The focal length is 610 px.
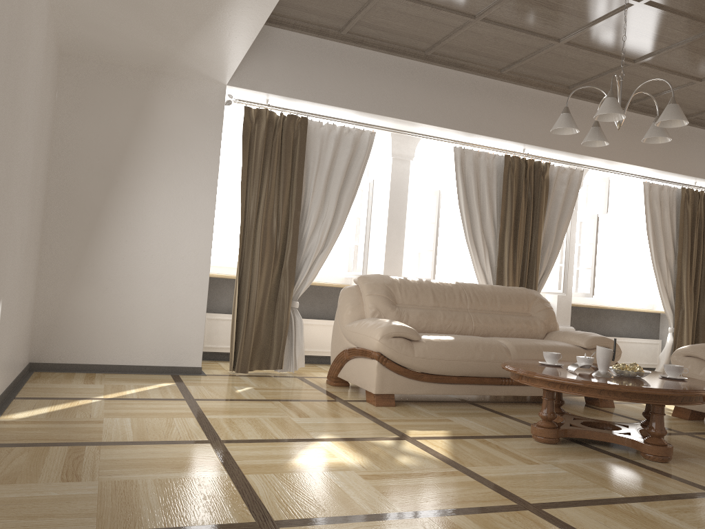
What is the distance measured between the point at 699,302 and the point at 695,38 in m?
3.39

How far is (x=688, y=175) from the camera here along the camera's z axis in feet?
22.1

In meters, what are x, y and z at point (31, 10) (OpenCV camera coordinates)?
(-1.58, -1.25, 3.00)

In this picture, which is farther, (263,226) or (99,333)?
(263,226)

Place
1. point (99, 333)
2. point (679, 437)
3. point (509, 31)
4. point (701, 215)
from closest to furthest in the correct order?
point (679, 437), point (99, 333), point (509, 31), point (701, 215)

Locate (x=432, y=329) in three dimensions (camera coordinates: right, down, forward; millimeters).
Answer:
(624, 506, 4752)

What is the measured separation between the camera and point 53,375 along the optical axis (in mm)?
4224

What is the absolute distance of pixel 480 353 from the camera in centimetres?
430

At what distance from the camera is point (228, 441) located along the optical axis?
286 centimetres

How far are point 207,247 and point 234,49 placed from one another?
4.99 ft

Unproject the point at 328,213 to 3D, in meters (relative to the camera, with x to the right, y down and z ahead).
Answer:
(-0.21, -0.45, 5.35)

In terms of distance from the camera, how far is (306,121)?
5228mm

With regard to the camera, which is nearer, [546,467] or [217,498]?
[217,498]

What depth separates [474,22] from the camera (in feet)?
15.4

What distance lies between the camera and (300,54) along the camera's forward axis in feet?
16.7

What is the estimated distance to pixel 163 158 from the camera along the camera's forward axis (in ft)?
15.4

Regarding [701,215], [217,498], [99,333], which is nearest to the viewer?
[217,498]

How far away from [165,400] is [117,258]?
138 centimetres

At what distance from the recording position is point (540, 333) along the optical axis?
16.8ft

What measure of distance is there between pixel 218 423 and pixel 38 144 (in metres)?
2.03

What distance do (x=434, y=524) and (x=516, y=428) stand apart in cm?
181

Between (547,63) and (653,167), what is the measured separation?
6.55ft

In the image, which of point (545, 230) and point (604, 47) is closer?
point (604, 47)
